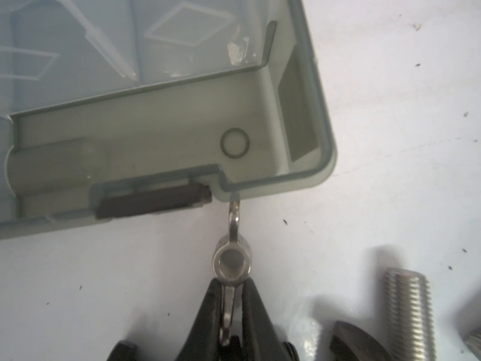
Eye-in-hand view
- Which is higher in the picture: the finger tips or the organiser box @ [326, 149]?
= The organiser box @ [326, 149]
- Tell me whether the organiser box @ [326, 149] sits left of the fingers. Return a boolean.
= False
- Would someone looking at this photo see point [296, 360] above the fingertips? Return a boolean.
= False
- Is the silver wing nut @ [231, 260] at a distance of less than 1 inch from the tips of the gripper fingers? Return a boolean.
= True
